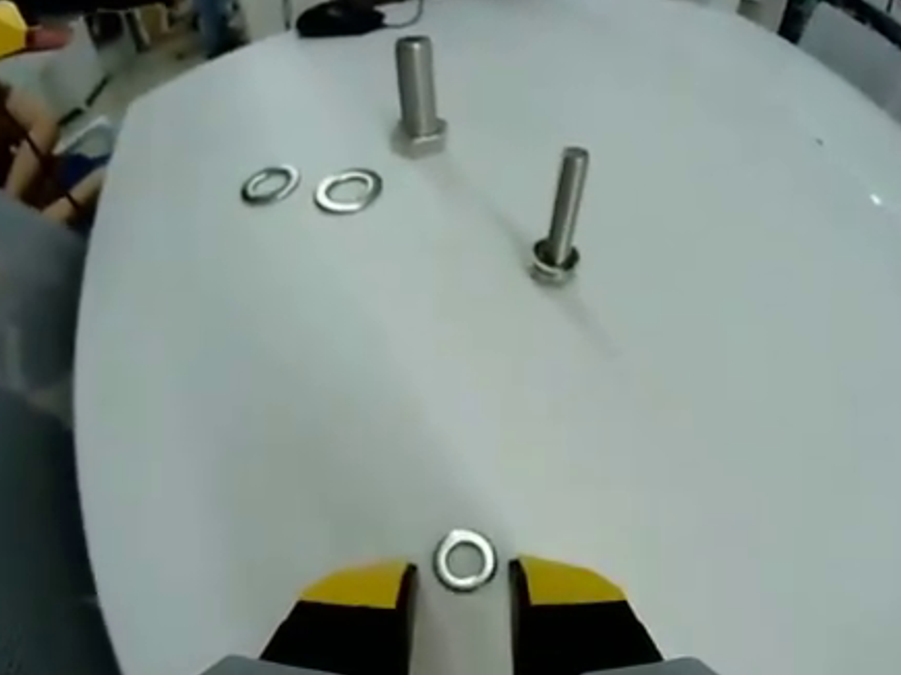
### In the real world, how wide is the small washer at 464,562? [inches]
About 0.7 in

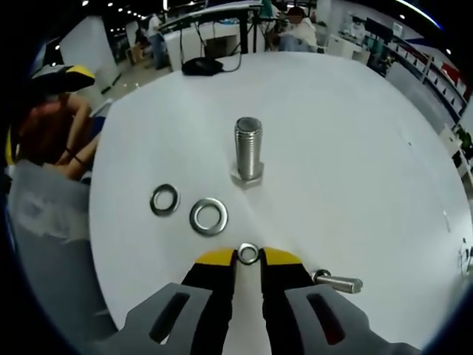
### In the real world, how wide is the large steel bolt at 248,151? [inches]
About 0.7 in

